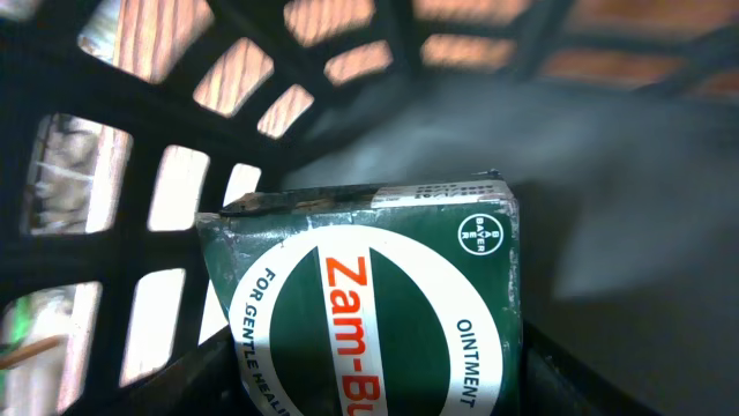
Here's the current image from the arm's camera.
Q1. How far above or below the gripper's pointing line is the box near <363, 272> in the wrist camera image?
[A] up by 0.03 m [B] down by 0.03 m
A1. A

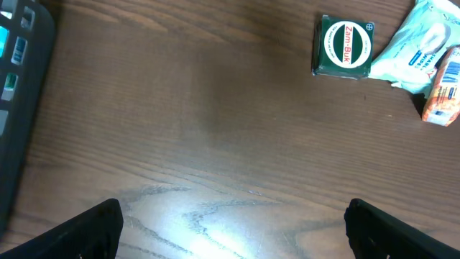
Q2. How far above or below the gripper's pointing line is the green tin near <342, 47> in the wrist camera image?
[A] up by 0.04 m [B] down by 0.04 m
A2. A

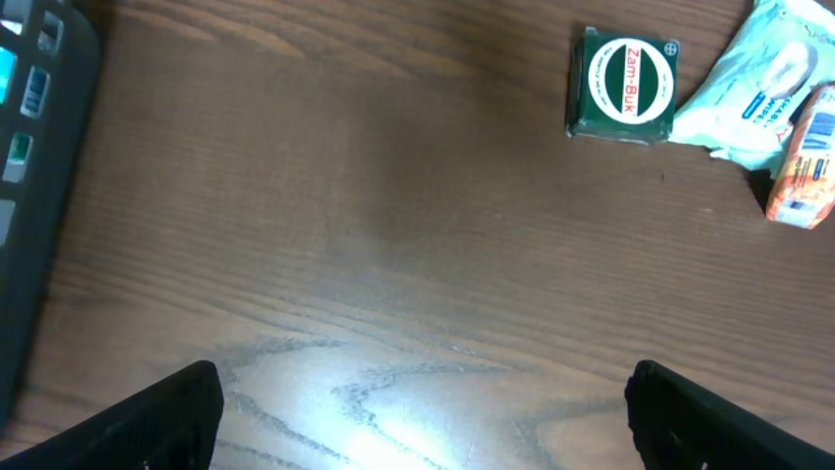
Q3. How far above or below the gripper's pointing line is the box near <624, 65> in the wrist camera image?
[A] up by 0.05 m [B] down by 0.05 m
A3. A

